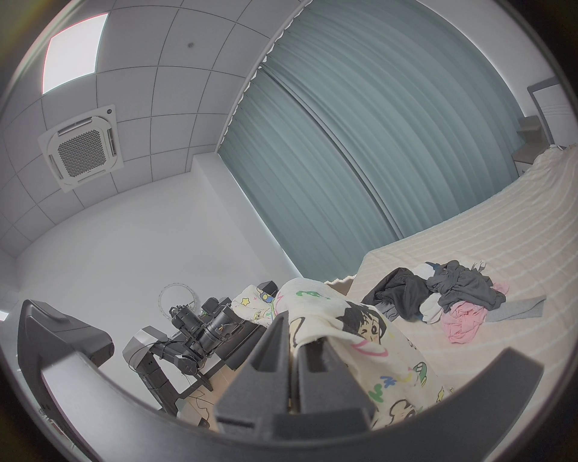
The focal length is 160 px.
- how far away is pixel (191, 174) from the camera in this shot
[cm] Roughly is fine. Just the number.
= 246
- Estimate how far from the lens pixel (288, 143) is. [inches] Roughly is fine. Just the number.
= 65
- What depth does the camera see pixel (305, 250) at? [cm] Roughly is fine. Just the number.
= 223
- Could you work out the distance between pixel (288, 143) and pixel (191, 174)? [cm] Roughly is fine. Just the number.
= 194
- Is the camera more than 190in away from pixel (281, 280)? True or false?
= false
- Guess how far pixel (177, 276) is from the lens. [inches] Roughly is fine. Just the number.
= 70
